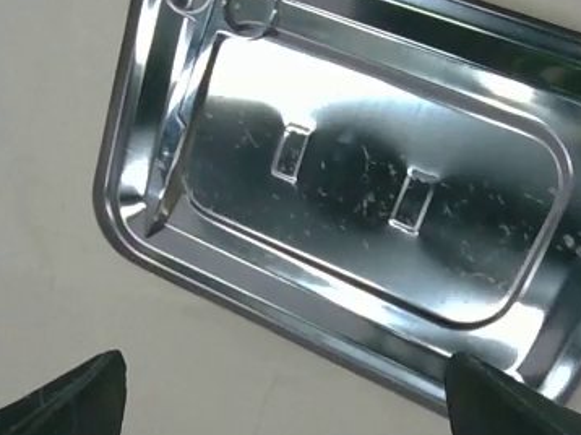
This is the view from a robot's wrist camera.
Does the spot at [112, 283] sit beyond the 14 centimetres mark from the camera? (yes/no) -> Yes
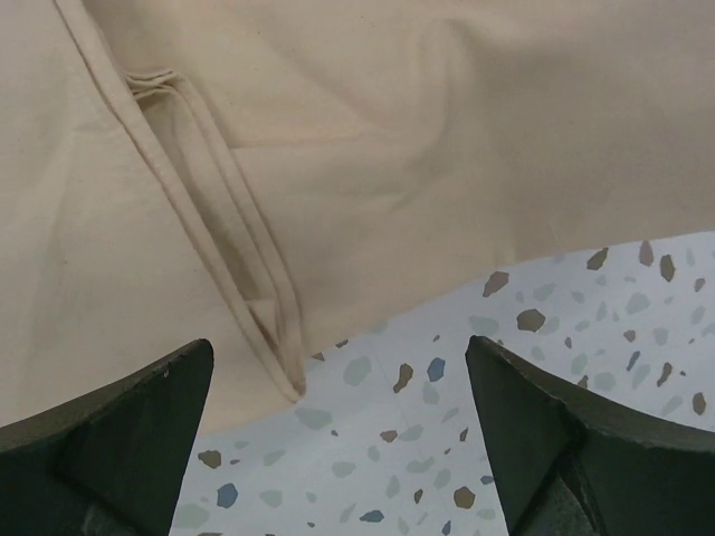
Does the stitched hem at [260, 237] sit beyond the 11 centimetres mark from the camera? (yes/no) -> Yes
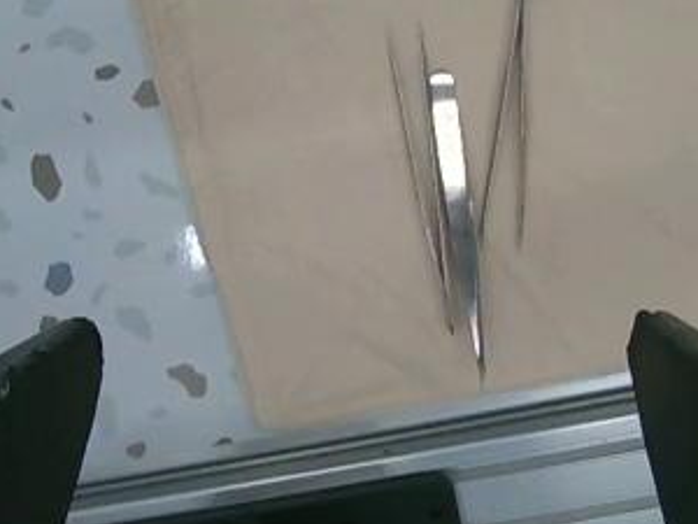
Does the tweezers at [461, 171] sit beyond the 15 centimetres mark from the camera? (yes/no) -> Yes
